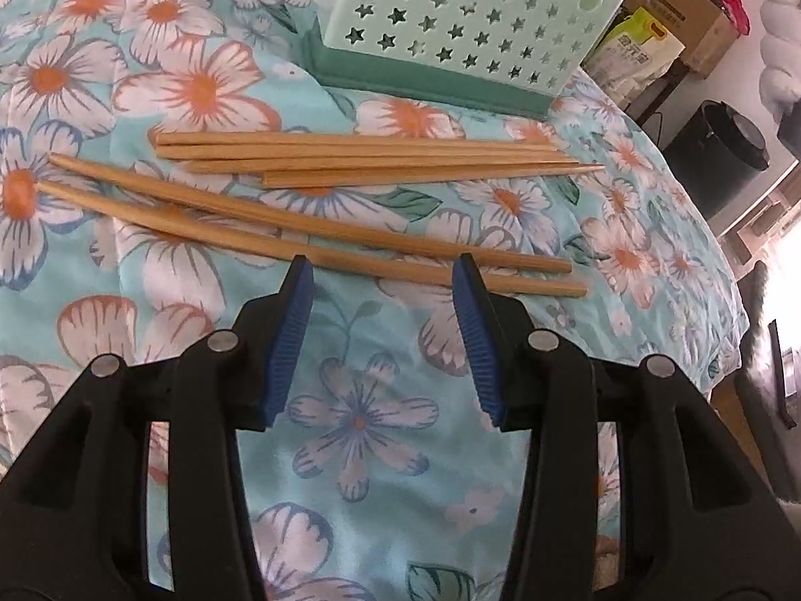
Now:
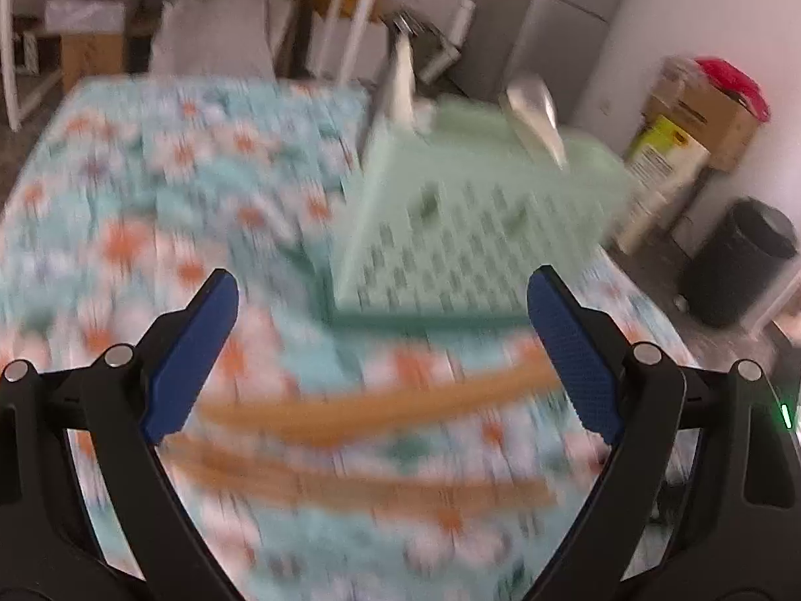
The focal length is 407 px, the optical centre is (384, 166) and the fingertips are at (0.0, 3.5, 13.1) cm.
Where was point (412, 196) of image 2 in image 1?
out of view
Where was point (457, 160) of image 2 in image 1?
out of view
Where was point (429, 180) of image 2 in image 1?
out of view
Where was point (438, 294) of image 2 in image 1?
[437, 51]
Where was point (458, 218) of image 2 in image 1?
out of view
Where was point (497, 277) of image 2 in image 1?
[499, 43]
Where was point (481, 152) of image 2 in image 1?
out of view
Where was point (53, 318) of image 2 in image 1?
out of view
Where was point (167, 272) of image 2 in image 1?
[137, 13]
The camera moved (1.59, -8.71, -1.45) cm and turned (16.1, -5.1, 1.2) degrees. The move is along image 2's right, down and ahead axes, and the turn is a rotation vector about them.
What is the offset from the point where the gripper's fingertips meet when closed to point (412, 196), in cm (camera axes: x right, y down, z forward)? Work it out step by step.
In image 1: out of view, so can't triangulate
Depth by eye: about 19.8 cm
Right of the camera = (x - centre x) * depth / focal length = (412 - 384) * 19.8 / 407 = 1.4 cm
Down from the camera = (y - centre y) * depth / focal length = (196 - 166) * 19.8 / 407 = 1.5 cm
Offset = (right, down, depth) - fingertips = (1.4, 1.5, 19.8) - (0.0, 3.5, 13.1) = (1.4, -2.0, 6.7) cm
If I closed now, would that point be between the fingertips? no
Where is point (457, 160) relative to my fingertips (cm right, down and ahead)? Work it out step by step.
In image 1: out of view, so can't triangulate
Depth by eye: about 19.1 cm
Right of the camera = (x - centre x) * depth / focal length = (457 - 384) * 19.1 / 407 = 3.4 cm
Down from the camera = (y - centre y) * depth / focal length = (160 - 166) * 19.1 / 407 = -0.3 cm
Offset = (right, down, depth) - fingertips = (3.4, -0.3, 19.1) - (0.0, 3.5, 13.1) = (3.4, -3.8, 6.0) cm
If I closed now, would that point be between the fingertips? no
